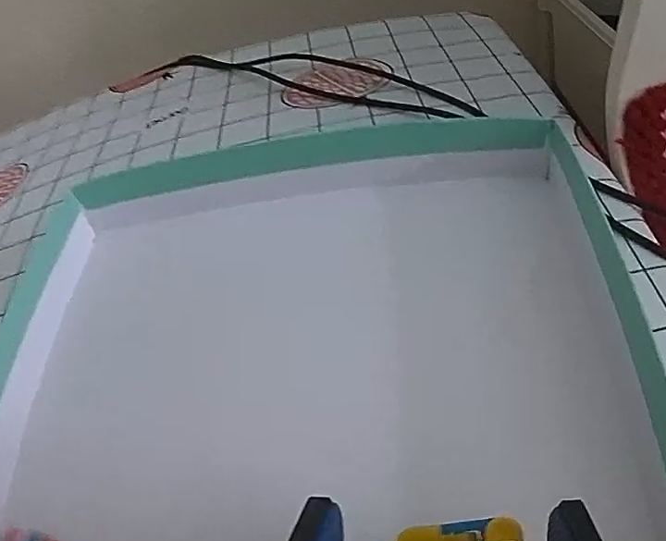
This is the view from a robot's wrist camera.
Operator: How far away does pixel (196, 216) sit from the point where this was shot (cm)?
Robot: approx. 26.7 cm
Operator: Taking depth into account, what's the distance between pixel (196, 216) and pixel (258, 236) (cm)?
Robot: approx. 4.0 cm
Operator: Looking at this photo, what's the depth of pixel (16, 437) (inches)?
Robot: approx. 7.6 in
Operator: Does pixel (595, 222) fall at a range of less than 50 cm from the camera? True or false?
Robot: true
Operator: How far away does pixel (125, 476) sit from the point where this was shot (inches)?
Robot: approx. 6.9 in
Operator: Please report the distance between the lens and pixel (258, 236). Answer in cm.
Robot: approx. 24.7 cm
